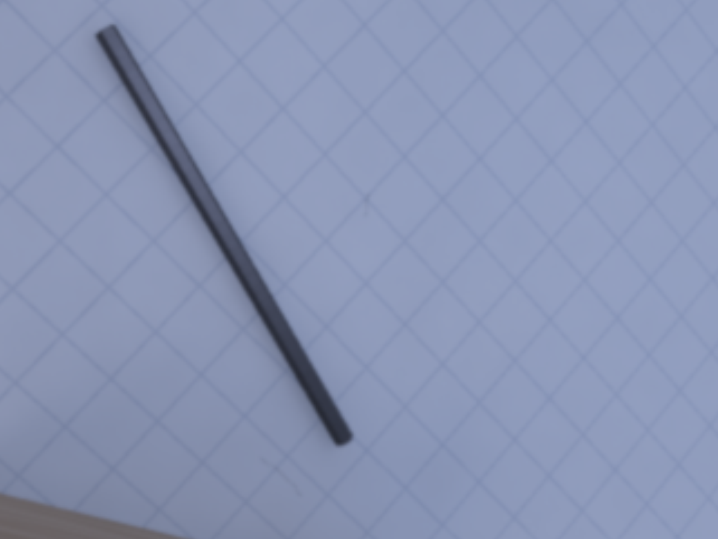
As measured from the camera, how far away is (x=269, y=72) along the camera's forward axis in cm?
18.2

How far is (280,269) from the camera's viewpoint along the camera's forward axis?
0.183 meters

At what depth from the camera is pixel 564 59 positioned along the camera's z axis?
20.2 centimetres

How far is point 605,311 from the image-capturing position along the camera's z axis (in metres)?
0.206

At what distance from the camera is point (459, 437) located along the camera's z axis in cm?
19.5

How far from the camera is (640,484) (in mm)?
210

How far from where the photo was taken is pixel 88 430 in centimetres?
17.2
